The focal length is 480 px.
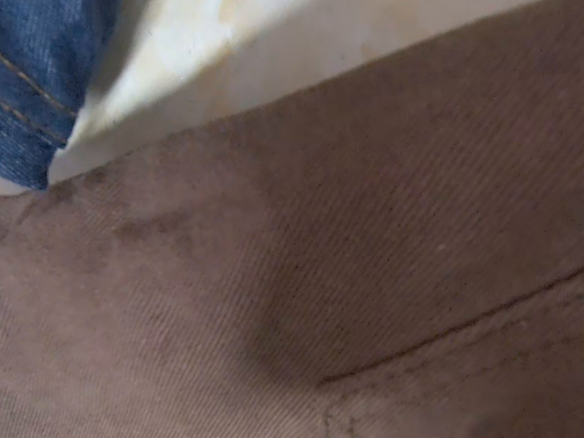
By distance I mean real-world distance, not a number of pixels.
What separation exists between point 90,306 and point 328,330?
66 millimetres

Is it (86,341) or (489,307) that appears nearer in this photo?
(489,307)

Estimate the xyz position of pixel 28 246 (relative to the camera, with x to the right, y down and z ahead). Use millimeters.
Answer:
(-75, 8, 141)

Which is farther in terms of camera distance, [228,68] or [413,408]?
[228,68]

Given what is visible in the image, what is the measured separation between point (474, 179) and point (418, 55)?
2.7 centimetres

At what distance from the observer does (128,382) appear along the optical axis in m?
0.13

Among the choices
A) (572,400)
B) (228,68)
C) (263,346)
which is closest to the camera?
(572,400)

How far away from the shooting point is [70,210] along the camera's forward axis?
139mm

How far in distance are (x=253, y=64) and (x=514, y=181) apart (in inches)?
2.94

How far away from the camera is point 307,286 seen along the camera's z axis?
112 millimetres

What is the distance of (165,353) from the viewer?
0.404 feet

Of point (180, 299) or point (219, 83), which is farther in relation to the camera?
point (219, 83)

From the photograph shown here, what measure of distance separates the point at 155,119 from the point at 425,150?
85 mm

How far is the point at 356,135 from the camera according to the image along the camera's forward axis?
0.357 feet

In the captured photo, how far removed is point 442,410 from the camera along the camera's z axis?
0.10 m

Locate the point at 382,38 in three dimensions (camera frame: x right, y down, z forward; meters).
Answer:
(0.022, -0.039, 0.122)

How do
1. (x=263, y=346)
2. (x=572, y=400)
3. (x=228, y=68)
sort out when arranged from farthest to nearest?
(x=228, y=68), (x=263, y=346), (x=572, y=400)

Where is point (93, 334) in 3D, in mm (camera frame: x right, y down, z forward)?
(-54, 30, 130)

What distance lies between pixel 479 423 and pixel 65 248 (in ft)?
0.38

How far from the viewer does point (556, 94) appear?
0.09 meters

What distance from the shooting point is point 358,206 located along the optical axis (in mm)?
107

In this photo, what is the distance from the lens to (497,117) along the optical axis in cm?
9.6

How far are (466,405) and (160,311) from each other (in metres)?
0.08
